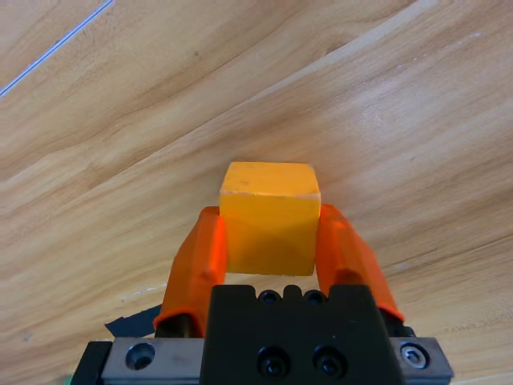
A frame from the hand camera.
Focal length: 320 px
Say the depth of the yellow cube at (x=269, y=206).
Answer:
~126 mm
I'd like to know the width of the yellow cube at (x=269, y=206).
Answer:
~39 mm
